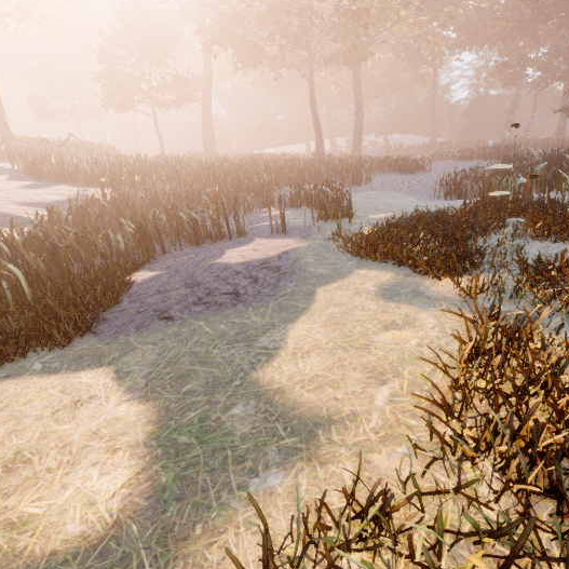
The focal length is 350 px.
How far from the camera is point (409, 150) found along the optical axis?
2143 inches

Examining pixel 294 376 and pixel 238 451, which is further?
pixel 294 376

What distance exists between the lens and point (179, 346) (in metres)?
4.76

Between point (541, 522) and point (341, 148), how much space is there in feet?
257

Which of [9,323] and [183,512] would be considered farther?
[9,323]

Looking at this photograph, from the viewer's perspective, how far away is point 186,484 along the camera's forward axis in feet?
8.60

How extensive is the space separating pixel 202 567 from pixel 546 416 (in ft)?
9.35

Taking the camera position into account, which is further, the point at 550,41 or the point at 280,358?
the point at 550,41

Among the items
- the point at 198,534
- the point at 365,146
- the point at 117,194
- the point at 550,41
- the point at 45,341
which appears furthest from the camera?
the point at 365,146

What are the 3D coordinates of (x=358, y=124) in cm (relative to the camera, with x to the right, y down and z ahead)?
(913, -1929, 4193)

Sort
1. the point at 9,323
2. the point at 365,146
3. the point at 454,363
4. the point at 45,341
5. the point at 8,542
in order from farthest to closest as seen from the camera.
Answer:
the point at 365,146 > the point at 9,323 > the point at 45,341 > the point at 454,363 > the point at 8,542

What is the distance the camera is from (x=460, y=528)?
2013 millimetres

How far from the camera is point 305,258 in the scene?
8014 millimetres

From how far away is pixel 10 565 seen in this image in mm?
2250

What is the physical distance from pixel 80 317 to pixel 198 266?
10.4 ft

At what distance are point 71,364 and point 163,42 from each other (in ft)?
134

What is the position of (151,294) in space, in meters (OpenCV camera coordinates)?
(-2.60, 0.20, 6.99)

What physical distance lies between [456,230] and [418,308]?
384 centimetres

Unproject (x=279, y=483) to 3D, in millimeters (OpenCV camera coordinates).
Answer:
(-34, 1465, 2506)

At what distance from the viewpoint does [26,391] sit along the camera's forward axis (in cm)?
421

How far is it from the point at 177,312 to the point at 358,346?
3.22 m

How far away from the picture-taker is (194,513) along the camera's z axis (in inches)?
93.8

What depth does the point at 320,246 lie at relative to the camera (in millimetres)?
8883
